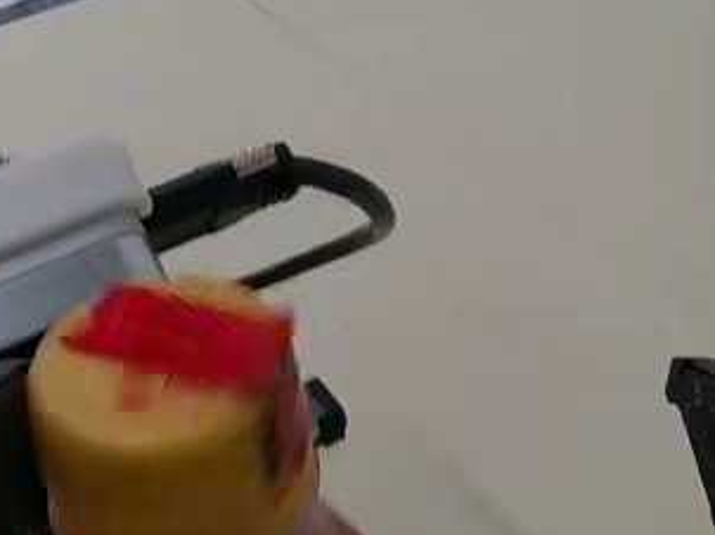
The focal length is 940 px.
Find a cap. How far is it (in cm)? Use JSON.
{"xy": [159, 408], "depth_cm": 9.0}
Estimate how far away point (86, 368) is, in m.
0.10
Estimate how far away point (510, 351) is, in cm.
35.9
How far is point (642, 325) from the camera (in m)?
0.36
